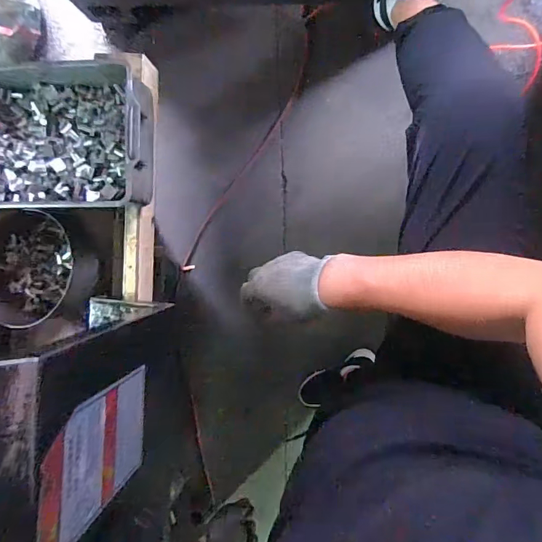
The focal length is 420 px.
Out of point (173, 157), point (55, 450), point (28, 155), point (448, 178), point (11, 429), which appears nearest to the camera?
point (11, 429)

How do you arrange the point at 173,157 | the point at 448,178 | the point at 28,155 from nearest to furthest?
1. the point at 448,178
2. the point at 28,155
3. the point at 173,157

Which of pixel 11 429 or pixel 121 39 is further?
pixel 121 39

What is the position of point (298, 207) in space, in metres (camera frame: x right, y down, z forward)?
(0.107, -0.239, 1.530)

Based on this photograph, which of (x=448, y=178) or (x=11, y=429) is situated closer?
(x=11, y=429)

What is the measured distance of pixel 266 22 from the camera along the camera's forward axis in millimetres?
1350

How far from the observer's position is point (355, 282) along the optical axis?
1.488 feet

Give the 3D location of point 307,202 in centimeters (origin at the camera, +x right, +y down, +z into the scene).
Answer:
(14.0, -25.5, 151.6)

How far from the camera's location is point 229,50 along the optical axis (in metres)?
1.409

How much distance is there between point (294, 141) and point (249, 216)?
0.318 meters

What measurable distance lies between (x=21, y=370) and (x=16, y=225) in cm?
55.6

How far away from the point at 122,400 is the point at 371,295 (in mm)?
298

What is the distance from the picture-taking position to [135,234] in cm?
74.8

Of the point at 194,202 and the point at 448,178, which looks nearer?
the point at 448,178

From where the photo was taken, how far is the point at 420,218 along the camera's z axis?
46.2 centimetres

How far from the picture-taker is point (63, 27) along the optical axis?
1.575 m

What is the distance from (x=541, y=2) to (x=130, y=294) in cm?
167.0

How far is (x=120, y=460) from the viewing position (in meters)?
0.506

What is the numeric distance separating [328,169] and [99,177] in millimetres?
917

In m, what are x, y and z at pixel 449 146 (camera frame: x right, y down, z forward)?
(0.185, -0.130, 0.411)

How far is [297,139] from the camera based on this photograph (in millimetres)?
1471

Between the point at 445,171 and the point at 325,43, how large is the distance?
1129 mm

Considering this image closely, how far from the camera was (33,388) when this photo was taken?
347mm
